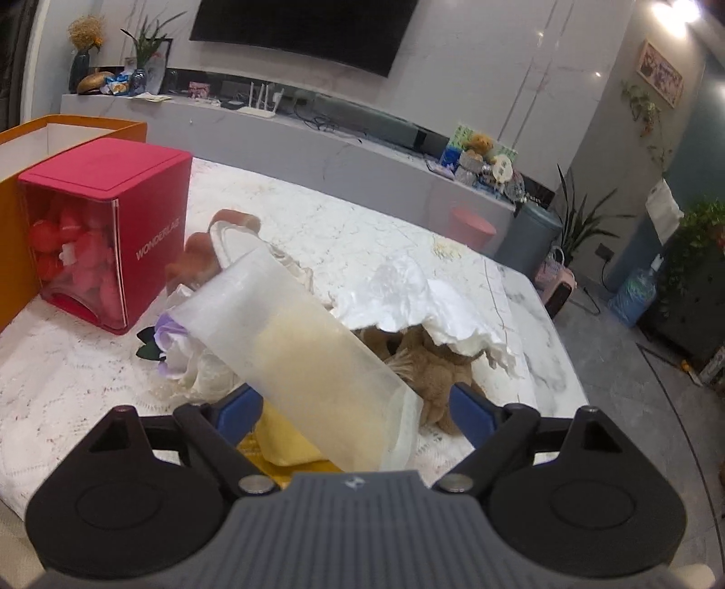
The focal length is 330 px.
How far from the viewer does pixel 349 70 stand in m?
1.515

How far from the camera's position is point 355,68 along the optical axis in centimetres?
150.3

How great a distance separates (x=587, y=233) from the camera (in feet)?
5.406

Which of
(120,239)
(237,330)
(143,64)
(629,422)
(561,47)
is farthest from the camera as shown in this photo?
(143,64)

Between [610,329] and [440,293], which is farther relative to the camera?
[610,329]

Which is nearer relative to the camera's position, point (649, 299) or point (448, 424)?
point (448, 424)

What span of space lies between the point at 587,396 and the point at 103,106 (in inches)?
119.25

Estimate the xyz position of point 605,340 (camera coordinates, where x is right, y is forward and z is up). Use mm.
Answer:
(1416, 1553, -197)

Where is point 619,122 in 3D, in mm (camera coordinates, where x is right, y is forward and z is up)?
(1625, 1390, 1136)

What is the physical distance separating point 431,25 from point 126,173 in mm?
1864

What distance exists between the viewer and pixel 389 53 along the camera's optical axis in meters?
1.360

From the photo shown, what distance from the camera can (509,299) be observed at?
49.0 cm

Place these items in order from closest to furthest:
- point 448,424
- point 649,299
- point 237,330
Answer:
point 237,330
point 448,424
point 649,299

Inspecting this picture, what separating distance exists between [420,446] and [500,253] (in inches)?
64.19

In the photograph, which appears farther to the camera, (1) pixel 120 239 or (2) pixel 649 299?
(2) pixel 649 299

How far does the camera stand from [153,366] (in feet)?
0.705

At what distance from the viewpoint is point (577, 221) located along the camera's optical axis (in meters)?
1.671

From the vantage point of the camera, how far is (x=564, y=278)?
1311mm

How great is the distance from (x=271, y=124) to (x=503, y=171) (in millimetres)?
1263

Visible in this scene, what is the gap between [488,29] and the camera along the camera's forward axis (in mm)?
1259

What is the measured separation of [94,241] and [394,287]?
0.230 m

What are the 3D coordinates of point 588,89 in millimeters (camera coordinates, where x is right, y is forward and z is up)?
(1352, 1328, 1269)

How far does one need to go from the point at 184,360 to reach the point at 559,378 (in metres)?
0.416
